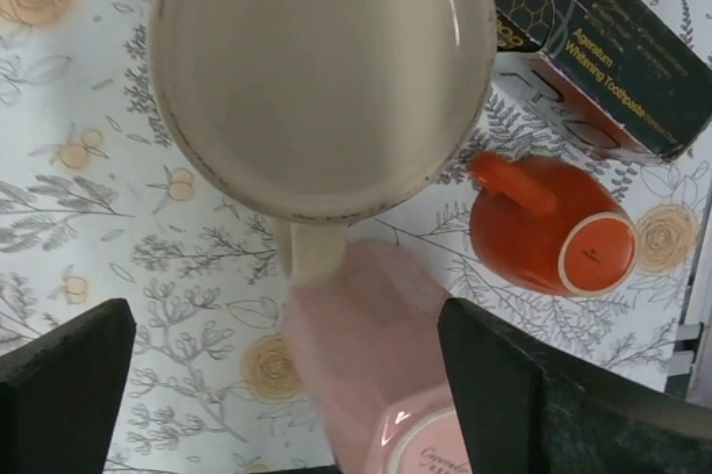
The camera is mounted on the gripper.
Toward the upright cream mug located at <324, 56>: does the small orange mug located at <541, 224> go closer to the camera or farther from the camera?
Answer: closer
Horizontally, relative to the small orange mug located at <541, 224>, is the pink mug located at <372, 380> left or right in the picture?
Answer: left
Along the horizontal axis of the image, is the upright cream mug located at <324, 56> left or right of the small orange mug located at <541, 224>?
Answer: left
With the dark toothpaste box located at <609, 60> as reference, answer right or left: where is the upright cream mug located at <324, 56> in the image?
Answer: left
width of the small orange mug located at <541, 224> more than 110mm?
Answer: no
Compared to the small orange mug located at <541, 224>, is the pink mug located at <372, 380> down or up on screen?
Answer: down
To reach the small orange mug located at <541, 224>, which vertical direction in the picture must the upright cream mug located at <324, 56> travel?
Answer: down
